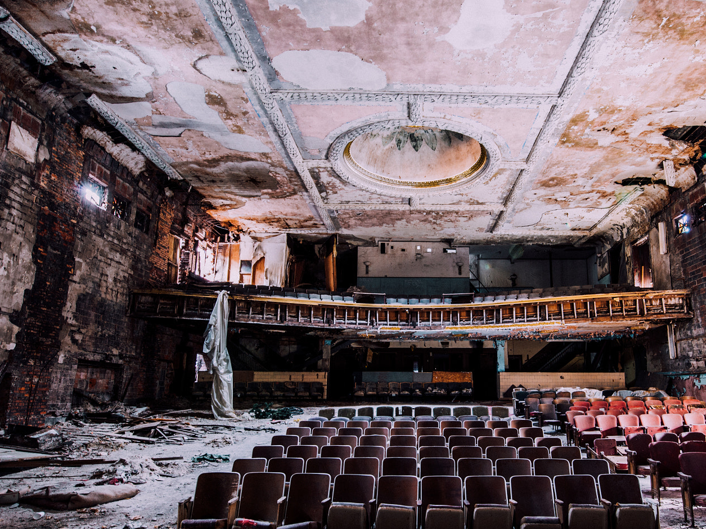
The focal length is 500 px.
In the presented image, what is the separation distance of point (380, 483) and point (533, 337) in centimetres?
1446

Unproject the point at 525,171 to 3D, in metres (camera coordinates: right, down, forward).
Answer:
(5.46, -2.90, 15.12)

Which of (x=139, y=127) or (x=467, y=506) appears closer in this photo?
(x=467, y=506)

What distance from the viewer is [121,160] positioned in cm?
1541

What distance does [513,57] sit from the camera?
10415 millimetres

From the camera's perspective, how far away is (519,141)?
44.5 ft

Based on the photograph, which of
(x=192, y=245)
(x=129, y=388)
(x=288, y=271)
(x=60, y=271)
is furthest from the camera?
(x=288, y=271)

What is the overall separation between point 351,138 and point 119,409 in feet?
31.9

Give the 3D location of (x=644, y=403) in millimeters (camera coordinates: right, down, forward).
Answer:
(7220, 3444, 11142)

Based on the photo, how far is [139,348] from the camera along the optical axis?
53.0 feet

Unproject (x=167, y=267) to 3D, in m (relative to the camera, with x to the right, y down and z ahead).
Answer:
(-6.03, 0.17, 17.81)

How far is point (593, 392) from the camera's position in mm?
15457

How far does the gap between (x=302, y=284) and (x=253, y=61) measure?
13.6 metres

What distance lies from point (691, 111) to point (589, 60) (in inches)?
155

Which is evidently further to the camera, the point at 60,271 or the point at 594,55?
the point at 60,271

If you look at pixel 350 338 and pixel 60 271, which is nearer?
pixel 60 271

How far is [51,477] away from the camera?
7.40m

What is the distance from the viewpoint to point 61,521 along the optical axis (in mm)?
5387

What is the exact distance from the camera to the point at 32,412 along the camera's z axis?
11.7 meters

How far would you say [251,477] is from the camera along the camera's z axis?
15.5 feet

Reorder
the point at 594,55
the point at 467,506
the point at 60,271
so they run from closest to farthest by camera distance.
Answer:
the point at 467,506, the point at 594,55, the point at 60,271

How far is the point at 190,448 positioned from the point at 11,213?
5998 mm

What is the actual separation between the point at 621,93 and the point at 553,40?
2.64 meters
